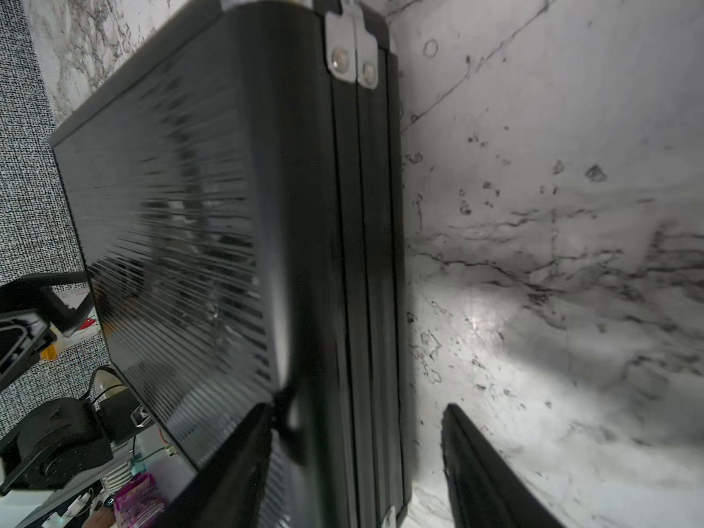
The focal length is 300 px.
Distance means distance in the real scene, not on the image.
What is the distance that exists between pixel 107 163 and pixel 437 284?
0.185m

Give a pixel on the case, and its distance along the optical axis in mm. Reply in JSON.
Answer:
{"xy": [202, 228], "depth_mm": 107}

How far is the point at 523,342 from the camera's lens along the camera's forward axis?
4.20 inches

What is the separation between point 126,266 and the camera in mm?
187

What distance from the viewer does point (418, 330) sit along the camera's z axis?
0.135 m

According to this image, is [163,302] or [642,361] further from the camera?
[163,302]

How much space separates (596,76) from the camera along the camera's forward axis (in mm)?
78

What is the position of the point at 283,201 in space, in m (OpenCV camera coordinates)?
(-0.018, -0.015, 0.078)

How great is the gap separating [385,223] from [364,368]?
0.161 ft

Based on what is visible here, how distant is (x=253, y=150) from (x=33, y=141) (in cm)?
73.7

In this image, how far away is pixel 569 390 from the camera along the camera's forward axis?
10.1 centimetres

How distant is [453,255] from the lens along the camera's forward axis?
116 mm

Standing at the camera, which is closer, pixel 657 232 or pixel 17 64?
pixel 657 232

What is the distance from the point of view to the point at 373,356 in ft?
0.363

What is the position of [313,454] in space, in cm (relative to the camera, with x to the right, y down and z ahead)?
(-1.2, 5.6, 9.4)

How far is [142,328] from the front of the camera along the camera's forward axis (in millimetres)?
192

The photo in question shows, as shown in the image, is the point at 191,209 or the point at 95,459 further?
the point at 95,459

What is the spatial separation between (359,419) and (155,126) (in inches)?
5.00
